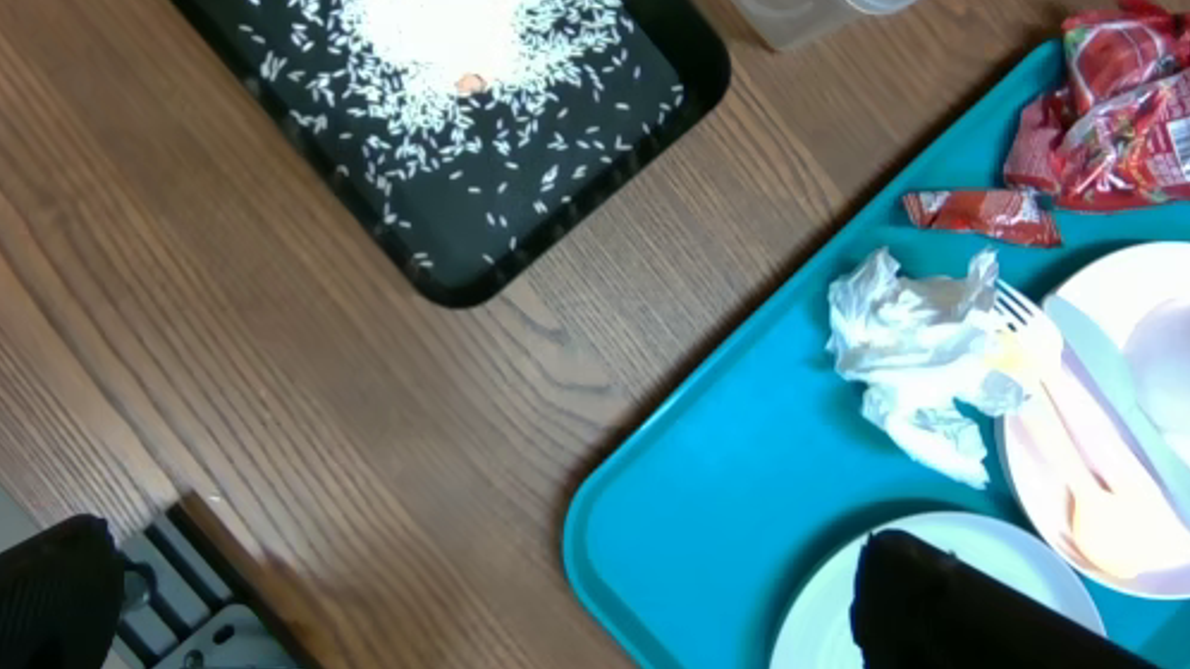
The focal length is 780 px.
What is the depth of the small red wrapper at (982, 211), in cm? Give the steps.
Actual size ~ 8.0 cm
Endpoints: (904, 198), (1055, 223)
Apparent size = sqrt((1055 - 904)**2 + (223 - 198)**2) = 153 px
Distance = focal length * actual size / apparent size = 780 * 8.0 / 153 = 40.8 cm
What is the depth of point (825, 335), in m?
0.407
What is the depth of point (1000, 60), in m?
0.418
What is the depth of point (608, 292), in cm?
40.1
